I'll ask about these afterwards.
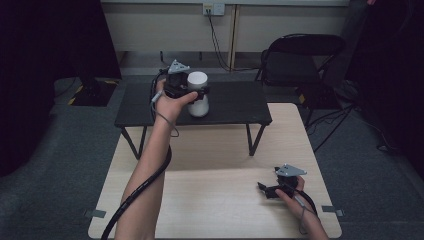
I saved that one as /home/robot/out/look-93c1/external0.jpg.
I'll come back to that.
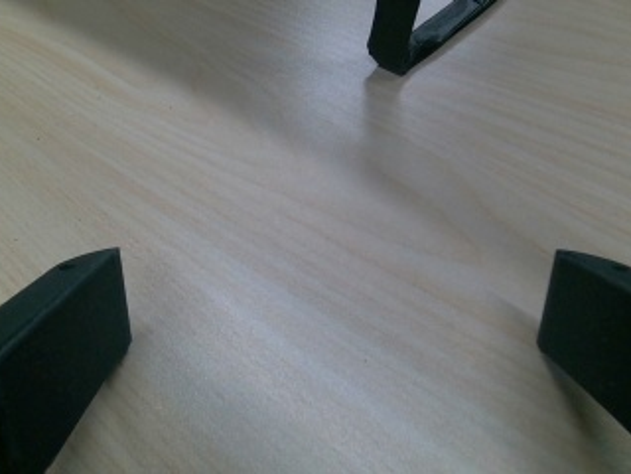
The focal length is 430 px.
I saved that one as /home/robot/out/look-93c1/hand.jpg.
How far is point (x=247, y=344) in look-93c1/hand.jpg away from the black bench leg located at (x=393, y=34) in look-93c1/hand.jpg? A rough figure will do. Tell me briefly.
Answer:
About 17 cm, straight-line.
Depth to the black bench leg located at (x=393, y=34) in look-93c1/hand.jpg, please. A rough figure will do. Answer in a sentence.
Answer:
Its depth is about 21 cm.
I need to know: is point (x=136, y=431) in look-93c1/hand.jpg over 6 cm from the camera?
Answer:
yes
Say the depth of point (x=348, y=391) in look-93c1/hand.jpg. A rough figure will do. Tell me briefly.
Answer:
Depth: 13 cm.
